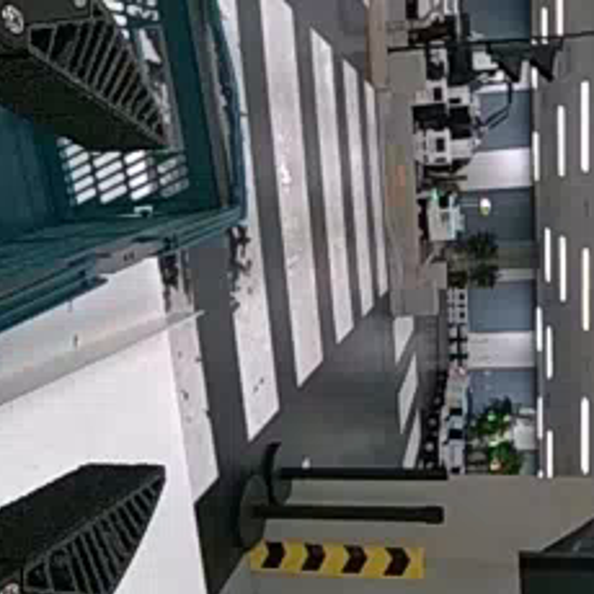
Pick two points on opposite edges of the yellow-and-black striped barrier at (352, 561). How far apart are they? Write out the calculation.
Physical span ≈ 76.7 cm
Edge pixels: (251, 557), (421, 564)
Span in pixels = sqrt((421 - 251)^2 + (564 - 557)^2) = 170 px
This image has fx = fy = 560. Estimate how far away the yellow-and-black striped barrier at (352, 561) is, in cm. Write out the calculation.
Distance = focal length * physical span / span in pixels = 560 * 76.7 / 170 = 252.7 cm
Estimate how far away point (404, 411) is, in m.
7.318
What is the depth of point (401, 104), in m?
7.131
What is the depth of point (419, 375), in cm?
913.0
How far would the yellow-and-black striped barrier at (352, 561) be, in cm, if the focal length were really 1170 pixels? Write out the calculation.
Distance = focal length * physical span / span in pixels = 1170 * 76.7 / 170 = 527.9 cm
